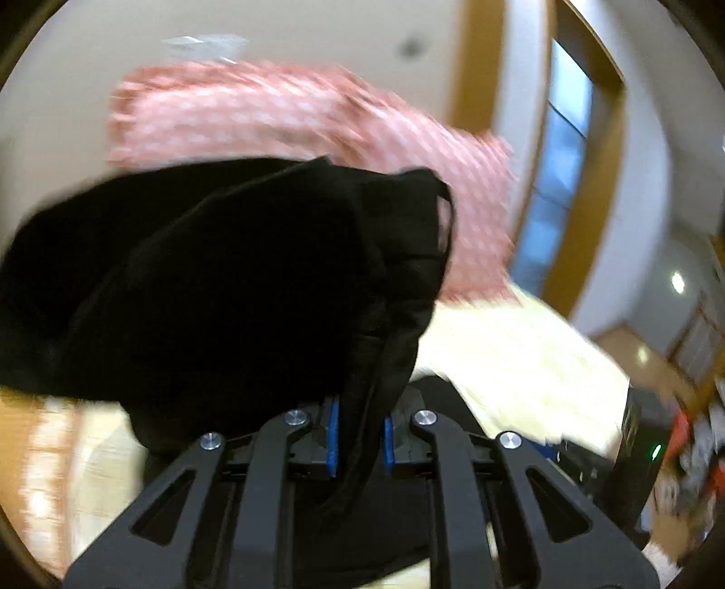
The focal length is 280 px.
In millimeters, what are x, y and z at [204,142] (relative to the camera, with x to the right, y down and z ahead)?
(-264, -259, 361)

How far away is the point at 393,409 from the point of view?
3.51 inches

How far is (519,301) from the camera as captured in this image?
0.645m

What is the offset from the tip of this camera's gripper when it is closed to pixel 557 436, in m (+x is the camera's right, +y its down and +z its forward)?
(0.270, 0.158, 0.146)

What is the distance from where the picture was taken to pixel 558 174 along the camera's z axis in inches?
47.49

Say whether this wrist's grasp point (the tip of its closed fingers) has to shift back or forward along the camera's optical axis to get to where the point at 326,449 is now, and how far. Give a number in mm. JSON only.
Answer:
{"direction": "back", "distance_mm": 61}

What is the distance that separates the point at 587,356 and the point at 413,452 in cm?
63.6

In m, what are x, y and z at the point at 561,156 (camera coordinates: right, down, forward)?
(1.149, -0.809, 1.143)

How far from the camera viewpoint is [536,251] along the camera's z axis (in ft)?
4.726

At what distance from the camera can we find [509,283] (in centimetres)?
74.5

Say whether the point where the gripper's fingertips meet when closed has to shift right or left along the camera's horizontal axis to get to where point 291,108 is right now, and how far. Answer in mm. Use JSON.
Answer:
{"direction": "left", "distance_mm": 125}

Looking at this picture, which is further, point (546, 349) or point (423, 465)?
point (546, 349)

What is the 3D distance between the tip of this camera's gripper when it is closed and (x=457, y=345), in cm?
35.5

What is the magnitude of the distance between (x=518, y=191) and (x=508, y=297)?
0.395 metres

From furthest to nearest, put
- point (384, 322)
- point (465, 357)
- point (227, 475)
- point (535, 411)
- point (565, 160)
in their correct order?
point (565, 160), point (465, 357), point (535, 411), point (384, 322), point (227, 475)

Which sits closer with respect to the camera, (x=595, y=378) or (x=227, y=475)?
(x=227, y=475)

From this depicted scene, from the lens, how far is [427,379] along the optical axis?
336 millimetres

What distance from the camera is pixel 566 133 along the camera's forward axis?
1.071 m

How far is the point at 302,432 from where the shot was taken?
0.075m

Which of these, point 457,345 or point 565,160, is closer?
point 457,345

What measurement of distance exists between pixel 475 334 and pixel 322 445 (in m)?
0.470

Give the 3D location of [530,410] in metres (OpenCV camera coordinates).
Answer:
(0.242, 0.163, 0.321)

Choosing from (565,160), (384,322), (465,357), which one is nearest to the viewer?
(384,322)

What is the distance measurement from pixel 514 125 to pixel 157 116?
916mm

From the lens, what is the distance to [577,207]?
131.2cm

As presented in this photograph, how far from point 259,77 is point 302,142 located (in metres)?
0.182

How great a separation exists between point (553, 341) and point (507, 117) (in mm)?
643
